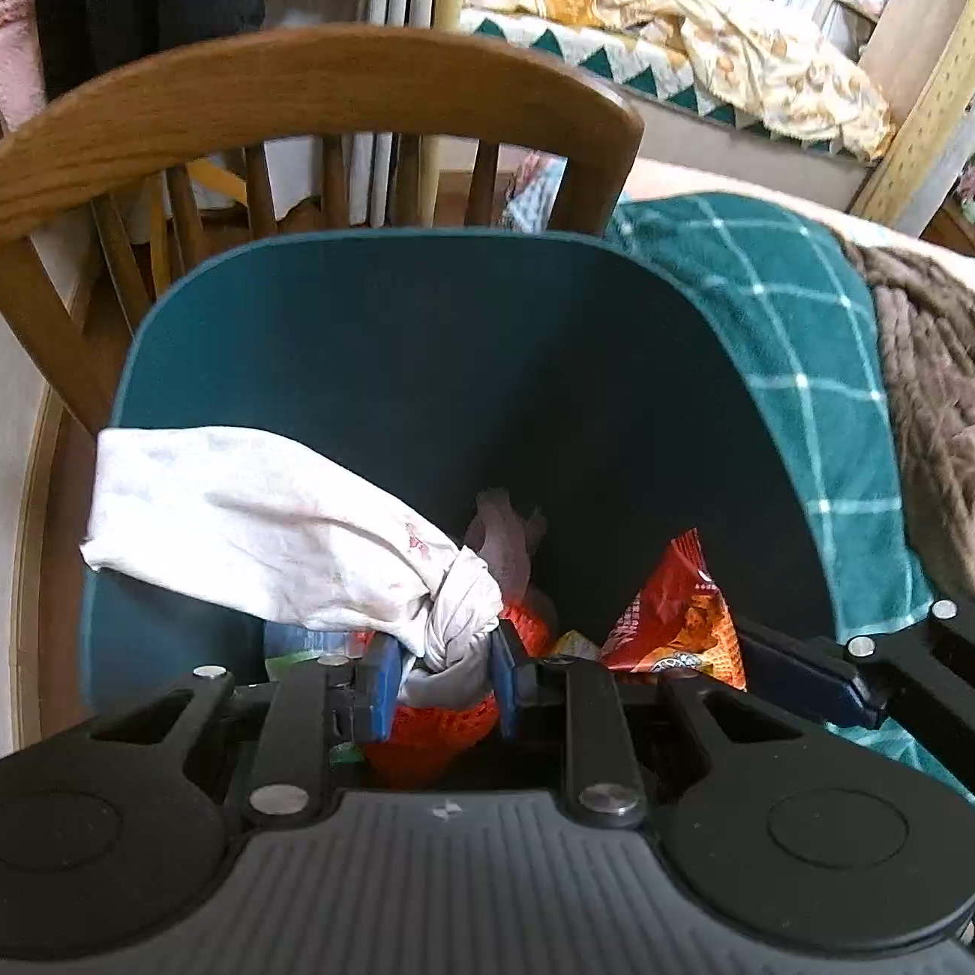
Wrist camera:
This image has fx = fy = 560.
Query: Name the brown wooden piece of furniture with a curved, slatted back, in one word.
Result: Chair
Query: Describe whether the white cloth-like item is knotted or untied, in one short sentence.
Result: The white cloth-like item is knotted.
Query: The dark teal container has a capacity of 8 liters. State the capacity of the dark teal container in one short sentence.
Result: The dark teal container has a capacity of 8 liters.
Query: Distance from the teal checked blanket near x=787, y=316 to the white tied bag near x=269, y=540? In metres, please. Round it.
Result: 0.48 m
Query: Please work out how wide the white tied bag near x=269, y=540 is. In metres, please. Round it.
Result: 0.04 m
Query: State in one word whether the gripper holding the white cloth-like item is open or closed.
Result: Closed
